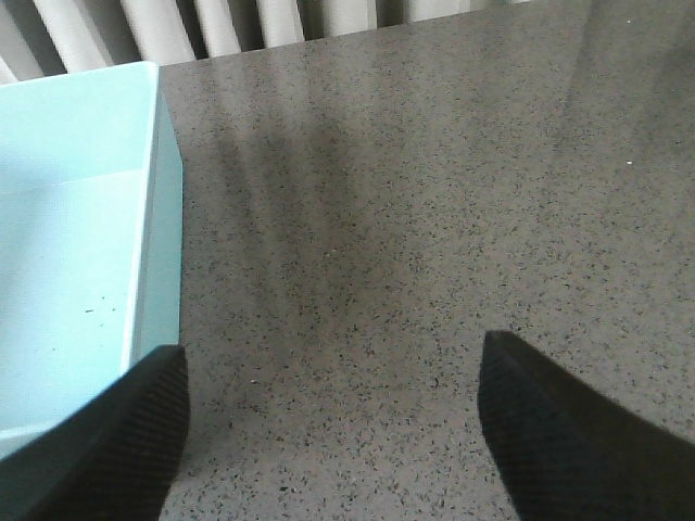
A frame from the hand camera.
Who's closer to the camera, the spot at column 395, row 378 or the spot at column 405, row 83?
Answer:
The spot at column 395, row 378
The spot at column 124, row 49 or the spot at column 633, row 497, which one's closer?
Answer:
The spot at column 633, row 497
So is the spot at column 381, row 131 further from the camera than 100 centimetres, would you say?
Answer:
No
camera to the spot at column 580, row 183 distance pls
Answer:
About 44.9 centimetres
